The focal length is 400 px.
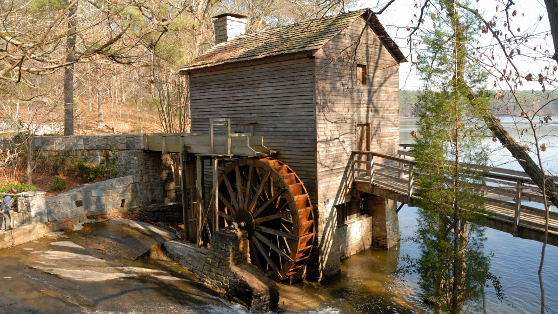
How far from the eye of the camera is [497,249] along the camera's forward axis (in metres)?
14.1

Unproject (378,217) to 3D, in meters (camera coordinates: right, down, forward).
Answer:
(3.37, 2.04, 13.40)

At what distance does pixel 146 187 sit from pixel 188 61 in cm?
672

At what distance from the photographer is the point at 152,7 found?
1263 cm

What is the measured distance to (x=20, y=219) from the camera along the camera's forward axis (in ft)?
34.5

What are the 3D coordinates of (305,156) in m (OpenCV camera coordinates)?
(0.72, -0.01, 10.86)

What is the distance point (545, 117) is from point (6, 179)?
15.6m

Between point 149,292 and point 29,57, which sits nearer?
point 29,57

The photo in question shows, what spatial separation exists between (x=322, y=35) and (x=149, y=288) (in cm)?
771

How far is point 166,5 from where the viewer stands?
16.1 m

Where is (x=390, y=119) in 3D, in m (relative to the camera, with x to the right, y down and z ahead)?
(3.76, -1.27, 13.38)

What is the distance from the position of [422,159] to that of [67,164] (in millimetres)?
13353

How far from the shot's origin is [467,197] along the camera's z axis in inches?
308

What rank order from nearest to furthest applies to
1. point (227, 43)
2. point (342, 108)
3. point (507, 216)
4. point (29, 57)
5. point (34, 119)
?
point (29, 57) → point (507, 216) → point (342, 108) → point (227, 43) → point (34, 119)

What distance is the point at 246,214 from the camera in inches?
439

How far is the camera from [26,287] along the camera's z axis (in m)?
7.84

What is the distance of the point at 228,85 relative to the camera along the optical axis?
1256 centimetres

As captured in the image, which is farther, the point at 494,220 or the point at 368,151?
the point at 368,151

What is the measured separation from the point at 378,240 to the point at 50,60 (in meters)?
11.2

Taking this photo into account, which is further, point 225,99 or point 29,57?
point 225,99

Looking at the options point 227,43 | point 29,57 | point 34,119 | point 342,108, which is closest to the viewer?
point 29,57

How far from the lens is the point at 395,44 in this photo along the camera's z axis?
1296 cm

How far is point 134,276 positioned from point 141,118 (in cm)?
2389
